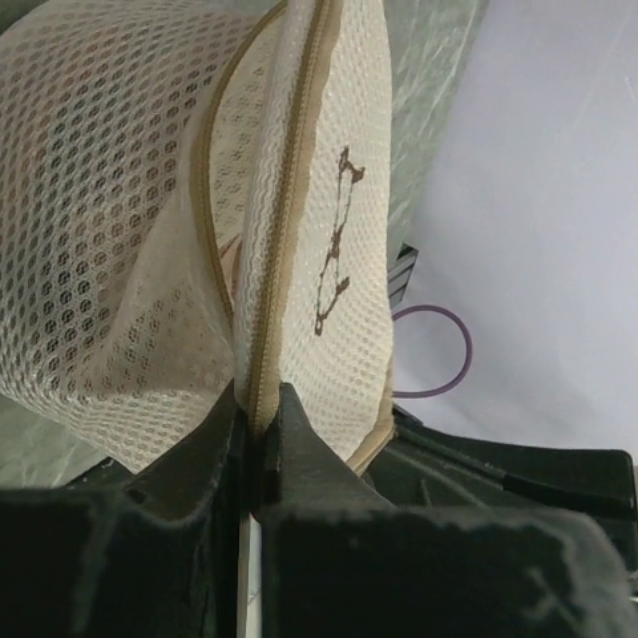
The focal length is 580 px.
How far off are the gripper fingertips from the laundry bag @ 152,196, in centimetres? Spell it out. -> six centimetres
